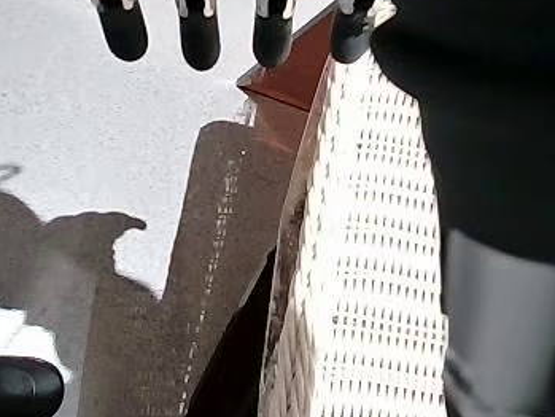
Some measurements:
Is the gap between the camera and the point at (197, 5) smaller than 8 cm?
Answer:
No.
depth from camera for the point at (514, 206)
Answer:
~7.0 cm.
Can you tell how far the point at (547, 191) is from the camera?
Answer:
~6.7 cm.
